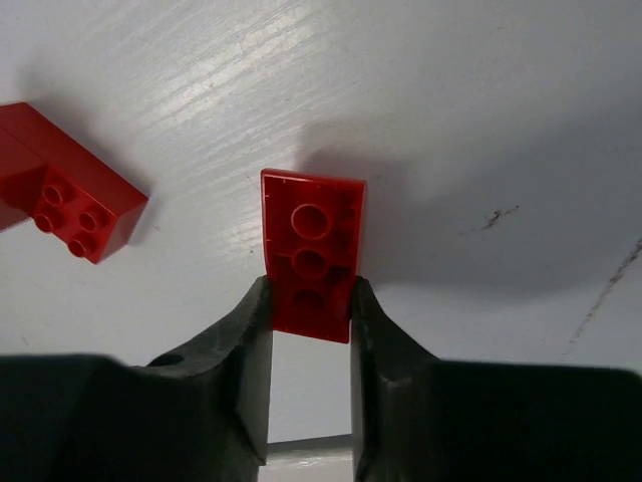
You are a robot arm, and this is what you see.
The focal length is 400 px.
Is the red lego at 311,211's width bigger than 65 mm?
=> no
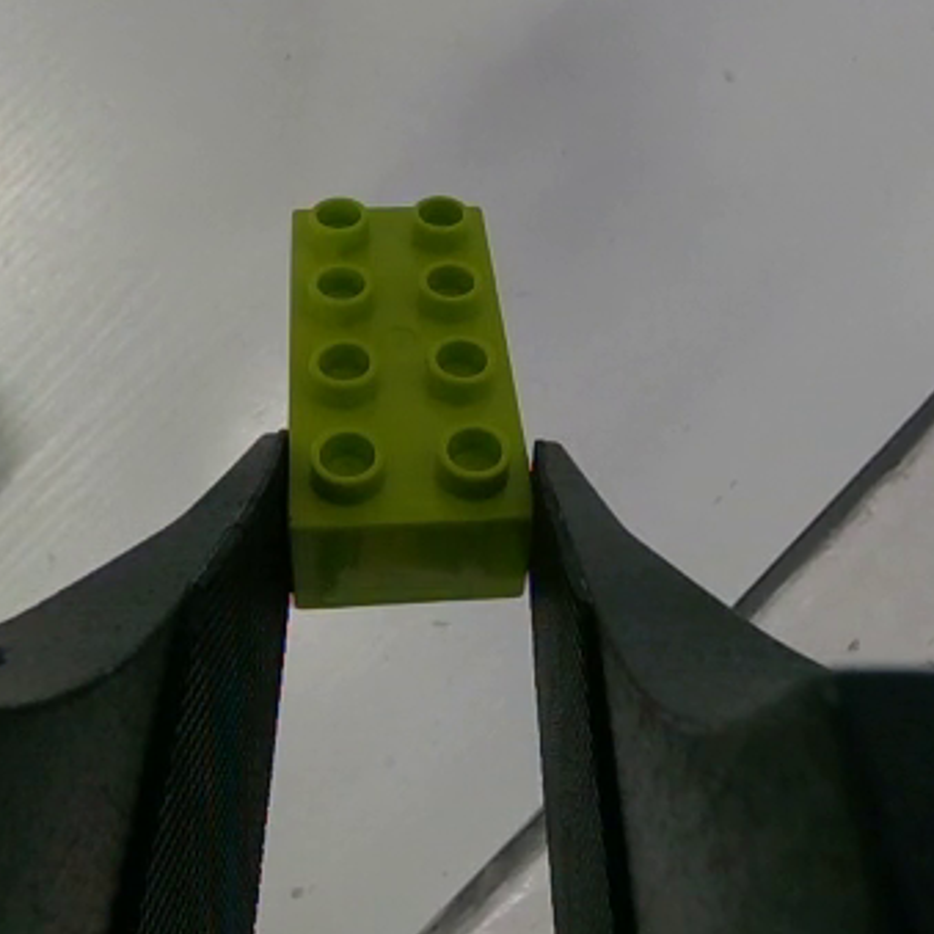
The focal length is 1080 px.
Is the yellow-green lego at 411,467's width bigger than 10 mm?
=> yes
